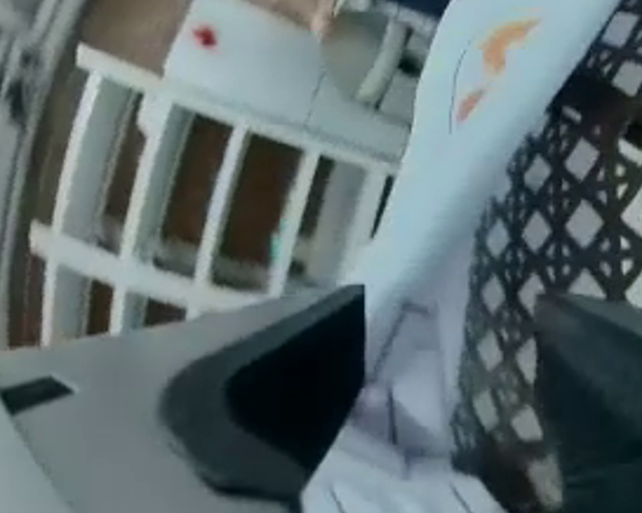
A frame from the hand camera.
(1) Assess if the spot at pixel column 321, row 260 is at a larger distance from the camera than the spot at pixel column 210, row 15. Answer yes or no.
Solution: Yes.
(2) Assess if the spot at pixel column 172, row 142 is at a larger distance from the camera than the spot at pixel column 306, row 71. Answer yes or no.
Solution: Yes.
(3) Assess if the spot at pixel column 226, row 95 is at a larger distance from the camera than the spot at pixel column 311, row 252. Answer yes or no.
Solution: No.
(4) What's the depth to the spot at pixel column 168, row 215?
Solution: 2.6m.
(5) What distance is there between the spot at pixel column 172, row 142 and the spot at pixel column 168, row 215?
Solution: 0.6m.
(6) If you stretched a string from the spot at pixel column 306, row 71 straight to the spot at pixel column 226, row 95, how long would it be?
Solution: 0.5m.
